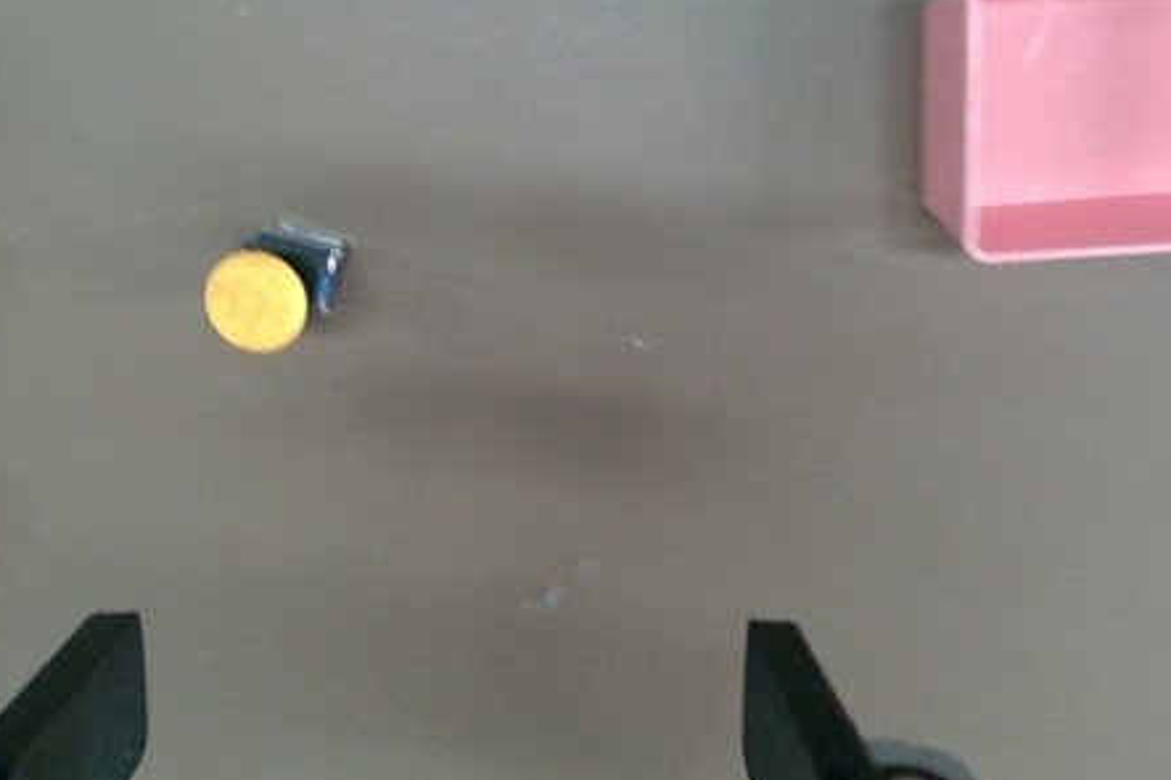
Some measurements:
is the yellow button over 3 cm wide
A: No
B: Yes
B

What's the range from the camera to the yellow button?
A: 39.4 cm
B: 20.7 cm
A

